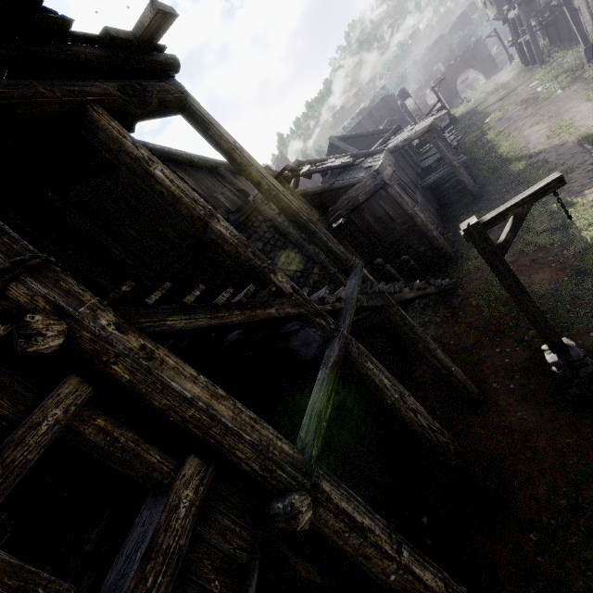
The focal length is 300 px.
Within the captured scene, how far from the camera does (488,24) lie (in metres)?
65.0

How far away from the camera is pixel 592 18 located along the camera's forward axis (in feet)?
65.5

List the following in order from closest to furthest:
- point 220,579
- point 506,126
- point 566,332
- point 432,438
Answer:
point 220,579 → point 432,438 → point 566,332 → point 506,126

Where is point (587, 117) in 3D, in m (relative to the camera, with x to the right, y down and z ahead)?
(13.98, -8.60, 14.23)

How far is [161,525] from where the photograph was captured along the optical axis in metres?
2.33

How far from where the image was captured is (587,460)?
18.1 feet

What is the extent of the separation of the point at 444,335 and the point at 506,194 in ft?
30.5

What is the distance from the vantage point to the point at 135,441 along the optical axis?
2527mm

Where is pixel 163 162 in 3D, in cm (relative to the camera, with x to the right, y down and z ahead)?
(-337, -340, 752)

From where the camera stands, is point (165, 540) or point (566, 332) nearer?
point (165, 540)

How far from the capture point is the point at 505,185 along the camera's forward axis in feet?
51.2

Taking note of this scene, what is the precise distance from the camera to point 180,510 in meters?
2.46

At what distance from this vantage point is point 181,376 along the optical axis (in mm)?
2842

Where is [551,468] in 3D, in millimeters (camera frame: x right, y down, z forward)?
(5088, 3426, 5910)

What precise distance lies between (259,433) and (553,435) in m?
6.85

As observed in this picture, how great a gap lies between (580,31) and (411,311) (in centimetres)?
2077

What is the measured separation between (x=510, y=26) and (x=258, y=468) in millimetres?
44122

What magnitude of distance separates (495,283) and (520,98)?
2205cm

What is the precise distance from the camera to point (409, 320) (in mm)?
7160

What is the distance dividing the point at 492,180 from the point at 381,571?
19.5 metres

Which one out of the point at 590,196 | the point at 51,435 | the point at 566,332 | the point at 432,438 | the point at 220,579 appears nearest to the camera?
the point at 51,435

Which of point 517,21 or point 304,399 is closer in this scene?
point 304,399

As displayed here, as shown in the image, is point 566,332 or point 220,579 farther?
point 566,332
